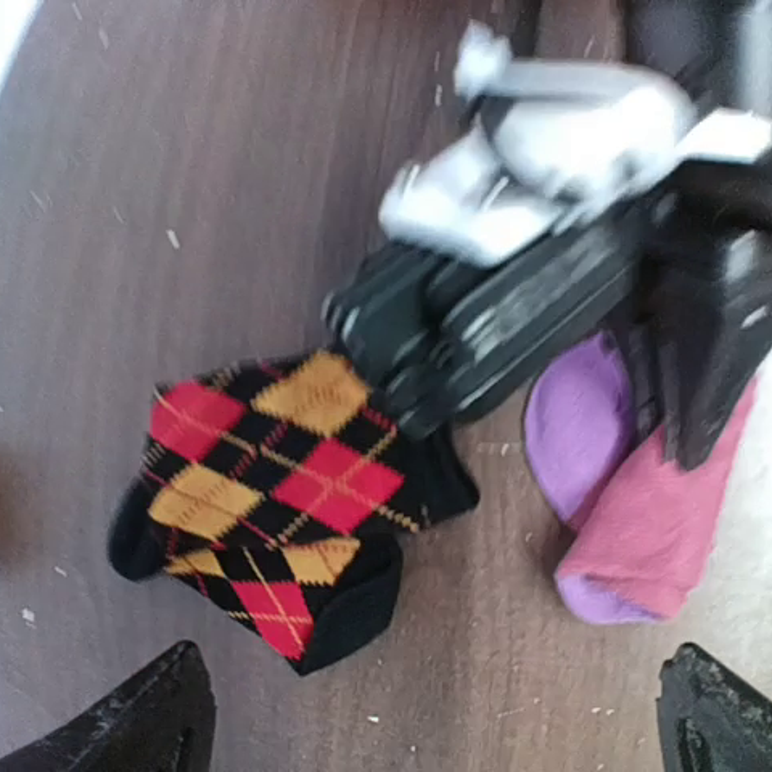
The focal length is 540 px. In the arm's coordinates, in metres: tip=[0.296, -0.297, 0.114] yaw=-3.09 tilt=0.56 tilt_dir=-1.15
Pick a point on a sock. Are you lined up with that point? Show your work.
Sock: pixel (272, 497)
Spot straight below the gripper: (500, 567)
Gap right in the image ≈ -0.091 m
Gap up in the image ≈ 0.026 m
Image right, in the arm's axes = (cos(yaw), sin(yaw)) = (cos(-3.09), sin(-3.09)) = (-0.999, -0.052)
Image up, in the arm's axes = (-sin(yaw), cos(yaw)) = (0.052, -0.999)
Move = gap right × image right + gap up × image up = -0.091 × (-0.999, -0.052) + 0.026 × (0.052, -0.999) = (0.092, -0.021) m
Goal = tip + move = (0.296, -0.297) + (0.092, -0.021) = (0.388, -0.318) m
Distance to move = √(0.092² + (-0.021)²) = 0.094 m
Lined up (within 0.02 m)? 0.094 ≥ 0.02, so no
